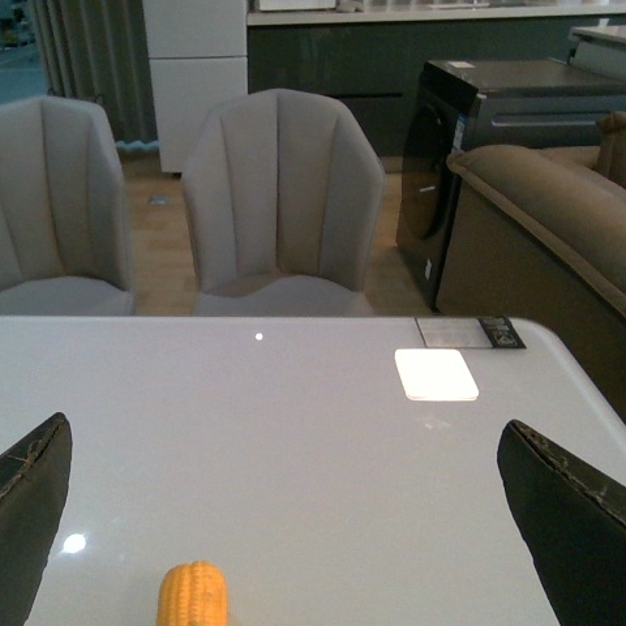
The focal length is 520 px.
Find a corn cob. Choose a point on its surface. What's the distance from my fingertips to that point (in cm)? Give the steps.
Where the fingertips would meet: pixel (282, 435), depth ~ 10.0 cm
Corn cob: pixel (192, 594), depth ~ 36.9 cm
Ahead = object depth - fingertip depth = 36.9 - 10.0 = 26.9 cm
Right of the fingertips ~ -4.3 cm
Down from the fingertips ~ 17.4 cm
Total distance = sqrt(ahead**2 + right**2 + down**2) = sqrt(26.9**2 + (-4.3)**2 + 17.4**2) = 32.3 cm
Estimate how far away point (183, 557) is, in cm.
45.3
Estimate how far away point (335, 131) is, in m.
1.146
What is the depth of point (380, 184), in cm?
115.8
